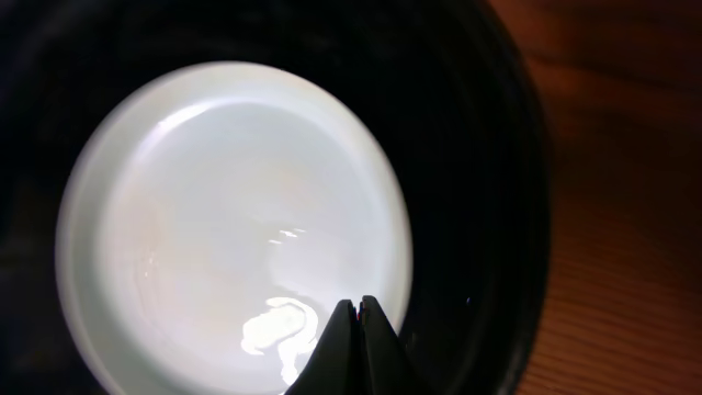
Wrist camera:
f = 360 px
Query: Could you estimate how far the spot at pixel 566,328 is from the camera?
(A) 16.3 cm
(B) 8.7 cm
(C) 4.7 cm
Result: (A) 16.3 cm
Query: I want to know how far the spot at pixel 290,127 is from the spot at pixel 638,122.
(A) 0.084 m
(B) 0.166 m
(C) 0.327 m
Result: (B) 0.166 m
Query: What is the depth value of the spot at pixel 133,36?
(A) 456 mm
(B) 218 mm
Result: (B) 218 mm
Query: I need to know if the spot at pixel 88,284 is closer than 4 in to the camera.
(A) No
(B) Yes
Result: (A) No
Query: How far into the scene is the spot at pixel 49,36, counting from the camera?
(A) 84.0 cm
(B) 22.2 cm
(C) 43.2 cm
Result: (B) 22.2 cm
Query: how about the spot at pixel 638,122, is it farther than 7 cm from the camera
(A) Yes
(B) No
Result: (A) Yes
